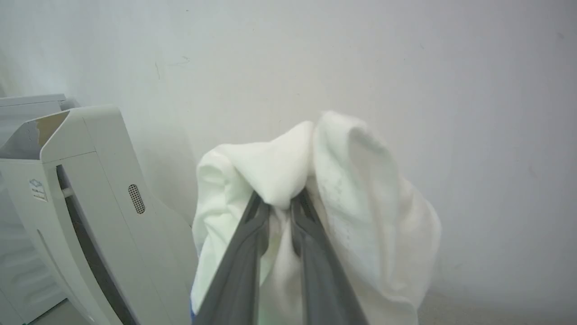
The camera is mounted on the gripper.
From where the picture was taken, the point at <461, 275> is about 47.5 cm away.
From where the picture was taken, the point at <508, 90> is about 35.0 cm away.
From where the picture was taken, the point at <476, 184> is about 41.5 cm away.
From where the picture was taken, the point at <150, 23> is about 71.8 cm away.
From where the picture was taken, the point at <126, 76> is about 85.0 cm away.
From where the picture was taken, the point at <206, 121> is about 73.7 cm away.
